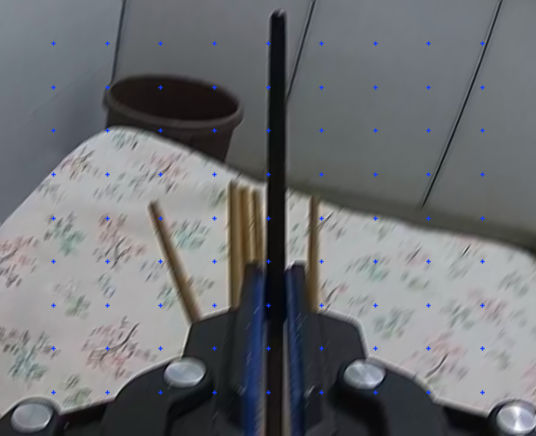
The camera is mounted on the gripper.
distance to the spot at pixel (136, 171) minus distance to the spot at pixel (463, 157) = -599 mm.
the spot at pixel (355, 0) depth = 928 mm.
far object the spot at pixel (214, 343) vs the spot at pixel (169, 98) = The spot at pixel (169, 98).
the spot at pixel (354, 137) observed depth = 1098 mm.
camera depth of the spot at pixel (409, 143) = 1100 mm.
